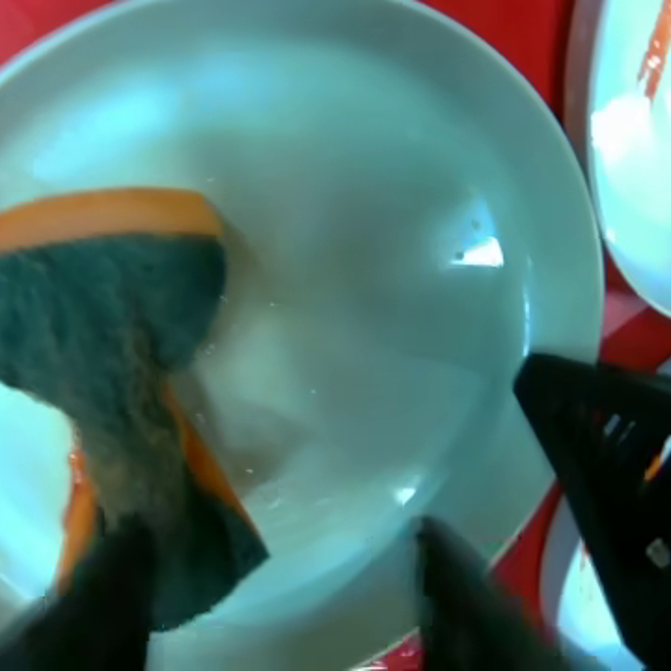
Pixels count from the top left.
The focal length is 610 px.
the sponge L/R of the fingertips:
Left.
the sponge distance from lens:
0.104 metres.
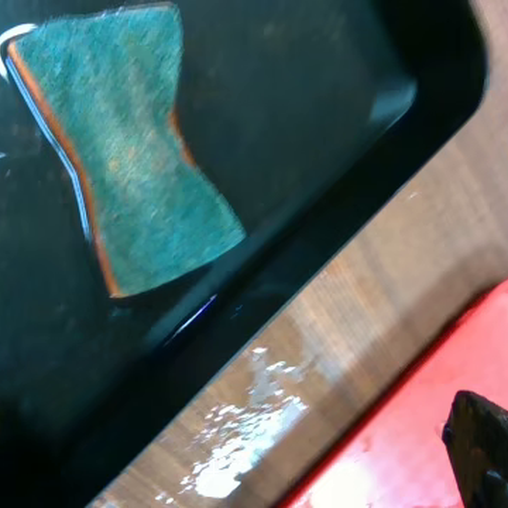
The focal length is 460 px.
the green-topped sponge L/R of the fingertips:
Left.
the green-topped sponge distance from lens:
0.140 metres.
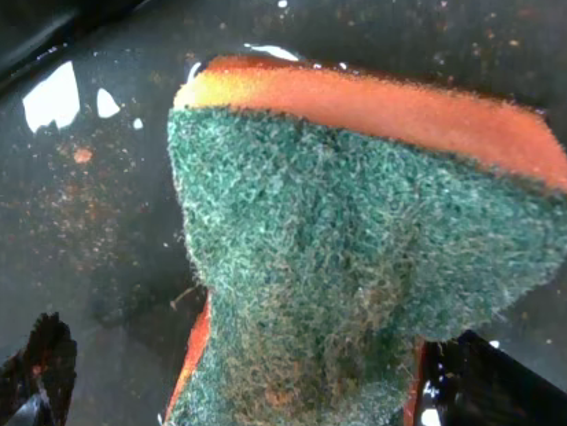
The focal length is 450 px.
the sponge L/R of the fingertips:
Right.
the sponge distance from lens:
0.060 metres.
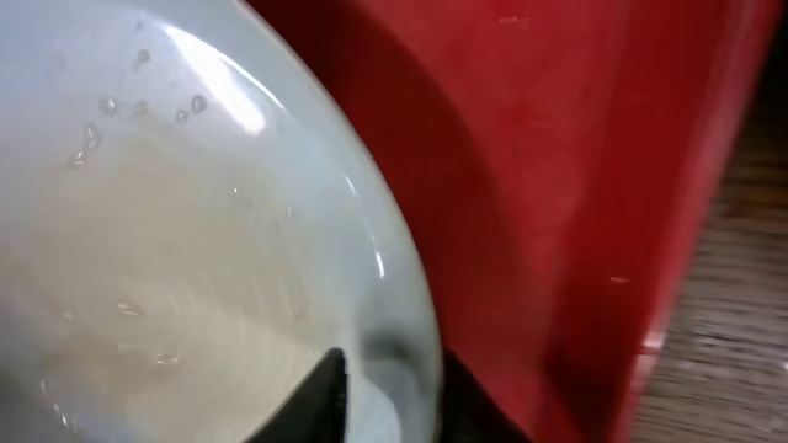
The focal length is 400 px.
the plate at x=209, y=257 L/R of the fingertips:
Left.
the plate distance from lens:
0.098 metres.
